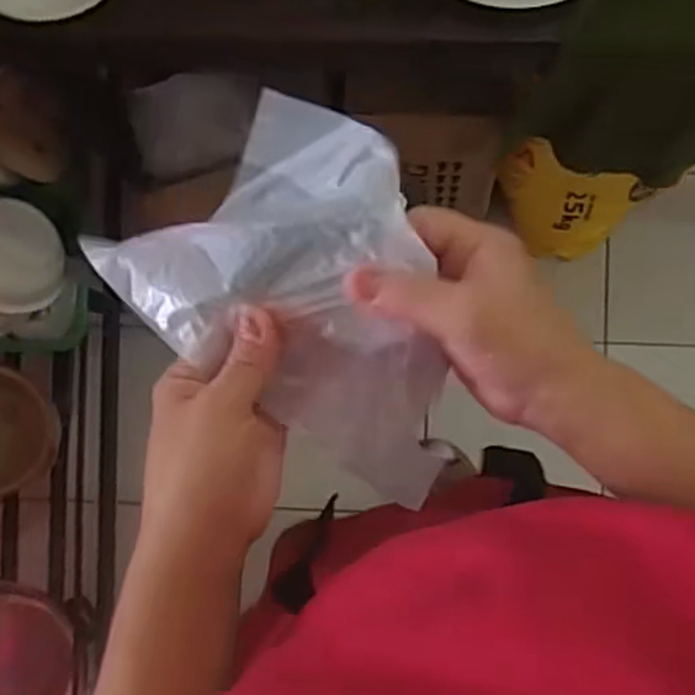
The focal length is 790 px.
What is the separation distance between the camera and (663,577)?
22.0 centimetres

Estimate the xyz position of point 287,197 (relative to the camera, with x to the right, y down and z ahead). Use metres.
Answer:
(-0.031, -0.080, 0.441)

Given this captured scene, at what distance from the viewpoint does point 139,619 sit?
35.9cm

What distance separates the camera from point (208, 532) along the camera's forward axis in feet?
1.192

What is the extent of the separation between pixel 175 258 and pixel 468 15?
0.421 meters

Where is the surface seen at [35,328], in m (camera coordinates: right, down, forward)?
(-0.425, -0.022, 1.126)

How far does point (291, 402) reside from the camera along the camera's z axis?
1.371 ft

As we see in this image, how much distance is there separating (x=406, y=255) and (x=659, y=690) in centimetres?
23.2

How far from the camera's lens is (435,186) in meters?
1.101

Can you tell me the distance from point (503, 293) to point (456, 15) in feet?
1.404

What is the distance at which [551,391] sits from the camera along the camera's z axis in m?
0.353

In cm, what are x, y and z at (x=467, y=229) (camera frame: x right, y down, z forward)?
(5.8, -5.5, 37.5)

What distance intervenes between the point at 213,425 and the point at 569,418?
6.49 inches

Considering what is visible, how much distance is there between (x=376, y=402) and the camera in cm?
40.5

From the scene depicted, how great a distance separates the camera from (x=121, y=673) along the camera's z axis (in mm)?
358

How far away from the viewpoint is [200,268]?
1.296 feet

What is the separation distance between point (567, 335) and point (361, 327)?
0.099m
